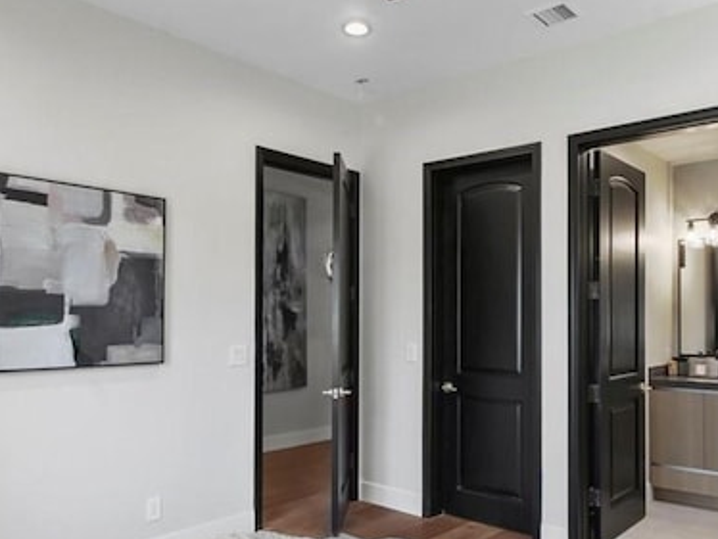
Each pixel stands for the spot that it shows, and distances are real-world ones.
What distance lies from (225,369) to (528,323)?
1.85m

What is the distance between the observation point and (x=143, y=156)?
12.2 feet

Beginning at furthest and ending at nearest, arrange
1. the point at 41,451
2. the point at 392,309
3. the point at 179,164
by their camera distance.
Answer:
the point at 392,309 > the point at 179,164 > the point at 41,451

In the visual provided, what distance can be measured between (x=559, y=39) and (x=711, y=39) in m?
0.80

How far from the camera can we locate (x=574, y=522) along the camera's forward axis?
3521mm

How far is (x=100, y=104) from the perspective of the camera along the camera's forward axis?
358cm

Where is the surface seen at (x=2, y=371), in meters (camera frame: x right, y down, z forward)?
(-1.59, 0.47, 3.13)

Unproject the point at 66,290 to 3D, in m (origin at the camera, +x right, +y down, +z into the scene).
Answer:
(-1.40, 0.11, 3.35)

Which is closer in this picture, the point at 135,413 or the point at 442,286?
the point at 135,413

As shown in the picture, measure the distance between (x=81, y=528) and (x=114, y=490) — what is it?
23 cm

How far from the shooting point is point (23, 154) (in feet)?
10.8

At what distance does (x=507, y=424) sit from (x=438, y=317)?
2.79ft

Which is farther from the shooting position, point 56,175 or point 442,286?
point 442,286

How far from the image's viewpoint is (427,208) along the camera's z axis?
442 centimetres

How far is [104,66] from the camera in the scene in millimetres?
3602

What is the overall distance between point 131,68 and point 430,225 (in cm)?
197

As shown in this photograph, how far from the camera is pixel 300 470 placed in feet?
18.8

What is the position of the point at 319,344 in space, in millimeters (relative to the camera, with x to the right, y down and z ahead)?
(-404, 820, 7127)

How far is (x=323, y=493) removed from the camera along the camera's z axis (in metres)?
4.96

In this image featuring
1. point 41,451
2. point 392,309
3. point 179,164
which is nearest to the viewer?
point 41,451

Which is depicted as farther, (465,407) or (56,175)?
(465,407)

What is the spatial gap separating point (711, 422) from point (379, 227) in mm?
2695

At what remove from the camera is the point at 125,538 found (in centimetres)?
348
